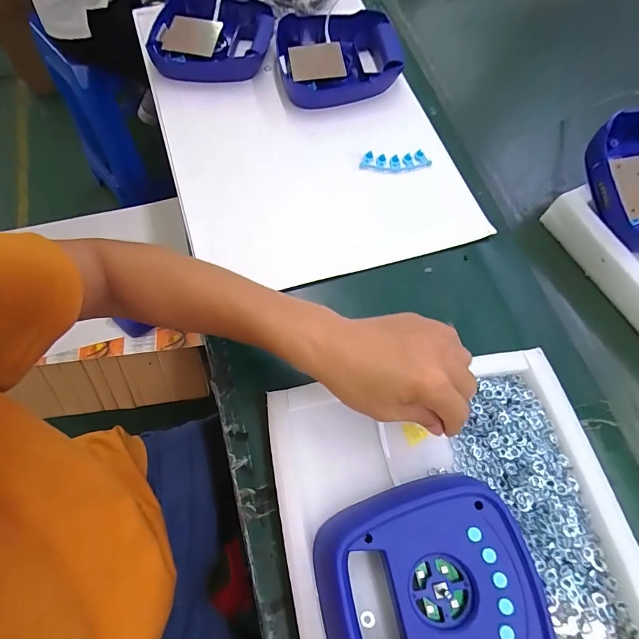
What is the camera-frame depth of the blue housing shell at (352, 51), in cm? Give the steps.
Opposite edges: (276, 56), (404, 56)
Actual span across the view ≈ 19.9 cm
Span in the image = 404 - 276 = 128 px
Focal length ≈ 390 px
Depth = focal length * actual span / span in the image = 390 * 19.9 / 128 = 60.6 cm
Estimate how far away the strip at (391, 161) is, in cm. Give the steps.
Opposite edges: (359, 162), (431, 160)
Actual span across the view ≈ 10.1 cm
Span in the image = sqrt((431 - 359)^2 + (162 - 160)^2) = 72 px
Depth = focal length * actual span / span in the image = 390 * 10.1 / 72 = 54.7 cm
